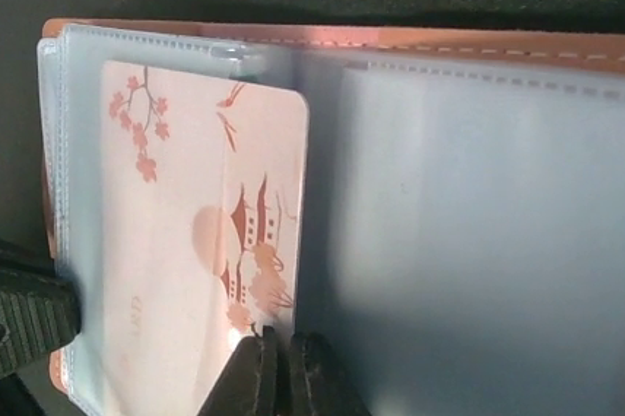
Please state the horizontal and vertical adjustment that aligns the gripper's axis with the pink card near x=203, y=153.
0.014 metres to the left; 0.032 metres up
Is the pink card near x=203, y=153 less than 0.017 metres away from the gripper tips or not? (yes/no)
no
